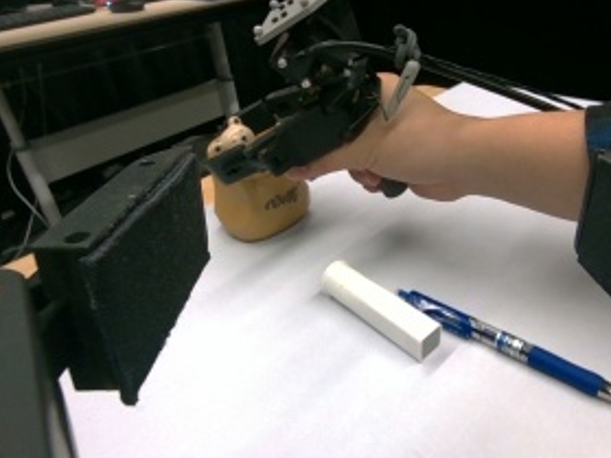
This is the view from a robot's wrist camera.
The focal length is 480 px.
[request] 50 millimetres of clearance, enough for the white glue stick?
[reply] yes
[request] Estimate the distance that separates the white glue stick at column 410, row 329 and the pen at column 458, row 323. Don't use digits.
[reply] thirty-five millimetres
